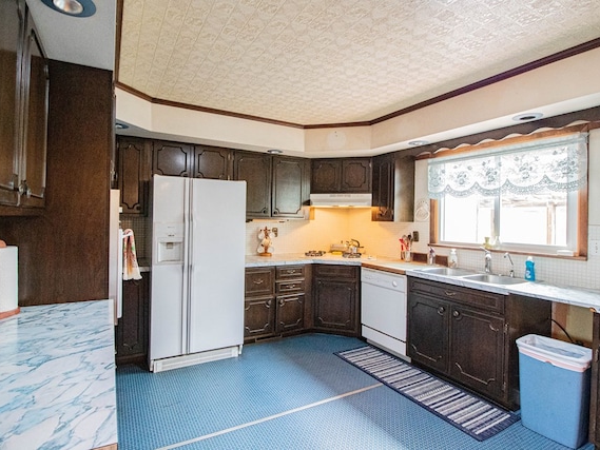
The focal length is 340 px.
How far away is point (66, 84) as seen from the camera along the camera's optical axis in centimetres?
183

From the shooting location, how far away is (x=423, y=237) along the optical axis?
3.95 meters

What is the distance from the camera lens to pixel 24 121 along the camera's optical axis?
124 cm

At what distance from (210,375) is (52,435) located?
96.6 inches

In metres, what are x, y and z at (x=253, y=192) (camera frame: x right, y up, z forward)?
(-0.55, 0.38, 3.97)

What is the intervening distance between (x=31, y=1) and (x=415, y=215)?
3.75 metres

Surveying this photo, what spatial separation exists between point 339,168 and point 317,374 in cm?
242

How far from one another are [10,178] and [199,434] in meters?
1.89

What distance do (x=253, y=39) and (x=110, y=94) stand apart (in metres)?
0.93

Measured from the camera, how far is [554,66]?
2344 mm

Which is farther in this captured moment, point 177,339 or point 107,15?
point 177,339

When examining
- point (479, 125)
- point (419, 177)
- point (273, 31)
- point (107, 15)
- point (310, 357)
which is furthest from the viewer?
point (419, 177)

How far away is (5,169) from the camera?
1.01m

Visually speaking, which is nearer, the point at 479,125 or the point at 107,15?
the point at 107,15

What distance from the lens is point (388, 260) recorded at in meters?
4.06

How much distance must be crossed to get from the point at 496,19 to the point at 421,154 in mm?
1944

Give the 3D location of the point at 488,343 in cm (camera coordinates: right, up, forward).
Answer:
(142, -90, 263)

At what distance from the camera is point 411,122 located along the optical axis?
339 centimetres

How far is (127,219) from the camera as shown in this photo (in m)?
3.52

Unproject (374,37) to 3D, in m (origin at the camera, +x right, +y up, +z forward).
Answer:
(0.46, 1.16, 2.11)

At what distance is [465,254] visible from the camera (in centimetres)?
352

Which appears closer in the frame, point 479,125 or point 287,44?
point 287,44

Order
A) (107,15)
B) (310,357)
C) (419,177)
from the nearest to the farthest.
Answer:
(107,15), (310,357), (419,177)
